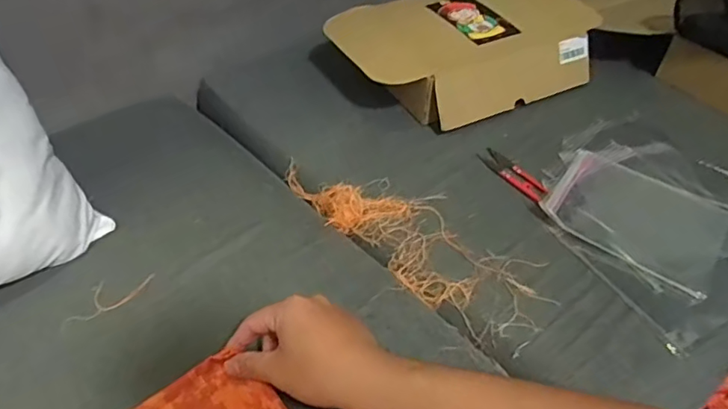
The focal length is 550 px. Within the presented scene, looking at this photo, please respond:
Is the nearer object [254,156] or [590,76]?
[254,156]

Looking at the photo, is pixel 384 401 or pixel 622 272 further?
pixel 622 272

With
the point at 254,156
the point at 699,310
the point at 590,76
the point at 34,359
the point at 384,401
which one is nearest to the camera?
the point at 384,401

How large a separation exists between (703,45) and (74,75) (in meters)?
0.84

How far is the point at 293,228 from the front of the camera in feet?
1.90

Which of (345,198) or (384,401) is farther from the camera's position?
(345,198)

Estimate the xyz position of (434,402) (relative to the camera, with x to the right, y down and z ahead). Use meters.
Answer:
(0.045, 0.126, 0.348)

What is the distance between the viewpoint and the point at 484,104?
74.1 centimetres

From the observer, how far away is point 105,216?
575 mm

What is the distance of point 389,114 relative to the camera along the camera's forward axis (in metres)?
0.73

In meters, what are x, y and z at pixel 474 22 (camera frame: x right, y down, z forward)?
(0.156, -0.256, 0.766)

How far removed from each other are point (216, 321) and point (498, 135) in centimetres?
43.0

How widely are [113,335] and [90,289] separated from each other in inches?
2.40

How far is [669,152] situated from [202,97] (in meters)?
0.62

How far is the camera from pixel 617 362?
49.2cm

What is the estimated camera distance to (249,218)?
0.58 metres

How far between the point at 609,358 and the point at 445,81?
1.312 ft

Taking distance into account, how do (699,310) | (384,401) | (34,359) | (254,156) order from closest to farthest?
(384,401) < (34,359) < (699,310) < (254,156)

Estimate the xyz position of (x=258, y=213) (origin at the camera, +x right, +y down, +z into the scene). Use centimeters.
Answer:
(-11.3, 0.9, 58.8)

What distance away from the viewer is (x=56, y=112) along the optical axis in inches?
26.41

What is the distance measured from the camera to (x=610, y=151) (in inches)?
27.29

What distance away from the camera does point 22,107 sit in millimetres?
518

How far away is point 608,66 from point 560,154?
214mm
